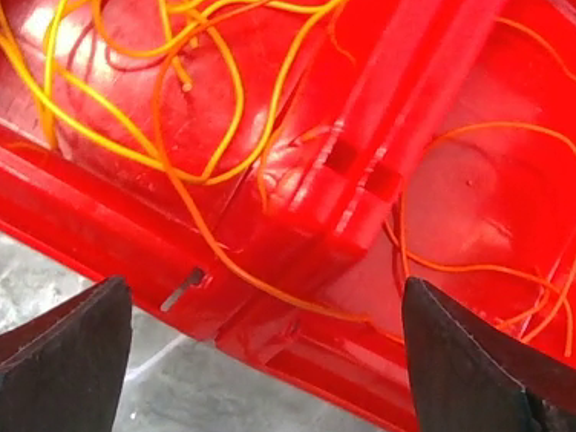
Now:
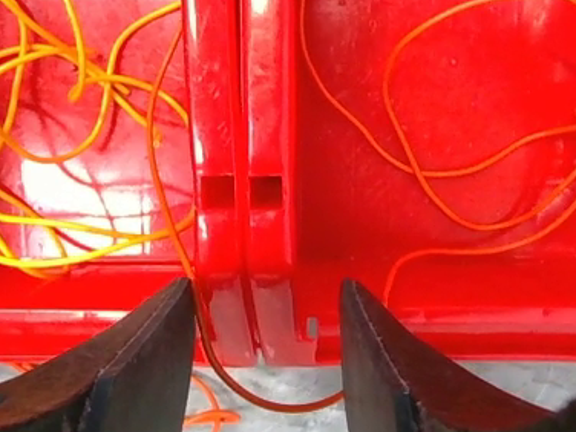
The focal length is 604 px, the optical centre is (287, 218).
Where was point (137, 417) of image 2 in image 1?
on the gripper
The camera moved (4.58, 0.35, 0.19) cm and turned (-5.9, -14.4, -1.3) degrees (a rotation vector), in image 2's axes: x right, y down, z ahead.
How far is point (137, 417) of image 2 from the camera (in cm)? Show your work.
Match in image 1: it moves with the camera, so can't triangulate
Depth by eye ≈ 9.1 cm
